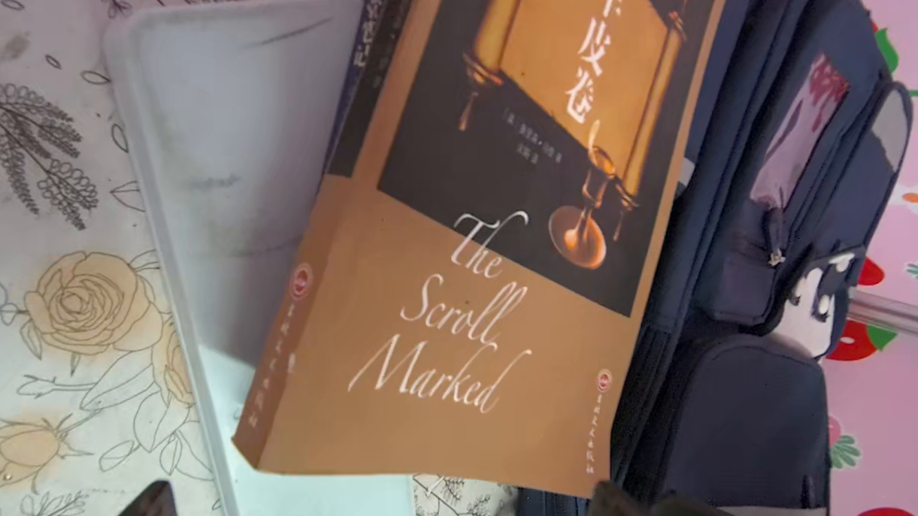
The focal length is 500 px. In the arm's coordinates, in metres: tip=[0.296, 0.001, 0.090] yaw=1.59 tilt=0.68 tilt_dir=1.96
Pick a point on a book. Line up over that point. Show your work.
Book: pixel (448, 355)
Spot straight below the gripper: (309, 433)
Gap right in the image ≈ 0.046 m
Gap up in the image ≈ 0.002 m
Image right, in the arm's axes = (cos(yaw), sin(yaw)) = (cos(1.59), sin(1.59)) = (-0.019, 1.000)
Image up, in the arm's axes = (-sin(yaw), cos(yaw)) = (-1.000, -0.019)
Move = gap right × image right + gap up × image up = 0.046 × (-0.019, 1.000) + 0.002 × (-1.000, -0.019) = (-0.003, 0.046) m
Target = tip + move = (0.296, 0.001) + (-0.003, 0.046) = (0.293, 0.047) m
Distance to move = √((-0.003)² + 0.046²) = 0.046 m
Lined up before the move (within 0.02 m)? 0.046 ≥ 0.02, so no
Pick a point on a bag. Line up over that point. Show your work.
Bag: pixel (804, 111)
Spot straight below the gripper: (309, 433)
Gap right in the image ≈ 0.299 m
Gap up in the image ≈ 0.059 m
Image right, in the arm's axes = (cos(yaw), sin(yaw)) = (cos(1.59), sin(1.59)) = (-0.019, 1.000)
Image up, in the arm's axes = (-sin(yaw), cos(yaw)) = (-1.000, -0.019)
Move = gap right × image right + gap up × image up = 0.299 × (-0.019, 1.000) + 0.059 × (-1.000, -0.019) = (-0.065, 0.298) m
Target = tip + move = (0.296, 0.001) + (-0.065, 0.298) = (0.231, 0.299) m
Distance to move = √((-0.065)² + 0.298²) = 0.305 m
Lined up before the move (within 0.02 m)? 0.305 ≥ 0.02, so no
